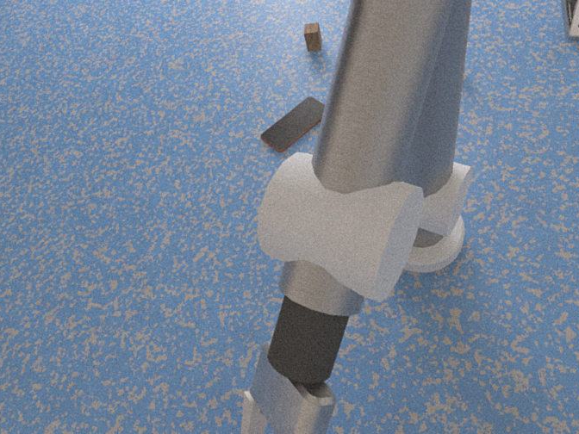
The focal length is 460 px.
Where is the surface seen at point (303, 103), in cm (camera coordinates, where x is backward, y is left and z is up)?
(-99.1, -3.1, 24.4)

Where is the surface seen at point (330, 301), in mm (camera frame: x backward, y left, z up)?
(-382, -34, -71)

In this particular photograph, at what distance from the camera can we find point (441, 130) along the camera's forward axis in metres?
0.50

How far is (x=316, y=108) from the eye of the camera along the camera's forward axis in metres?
0.97

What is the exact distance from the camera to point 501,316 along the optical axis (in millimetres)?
670

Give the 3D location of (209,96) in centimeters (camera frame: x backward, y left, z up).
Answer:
(-108.7, 18.7, 28.5)

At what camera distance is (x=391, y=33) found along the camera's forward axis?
0.34 meters

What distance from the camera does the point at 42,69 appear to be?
131.3cm

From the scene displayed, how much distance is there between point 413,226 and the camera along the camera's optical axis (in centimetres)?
40.3

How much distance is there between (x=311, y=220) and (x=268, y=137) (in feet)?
2.04

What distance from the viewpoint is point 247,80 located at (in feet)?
3.57

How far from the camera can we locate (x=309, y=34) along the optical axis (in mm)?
1055

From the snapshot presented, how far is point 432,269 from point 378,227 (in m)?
0.41

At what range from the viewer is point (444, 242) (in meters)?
0.71
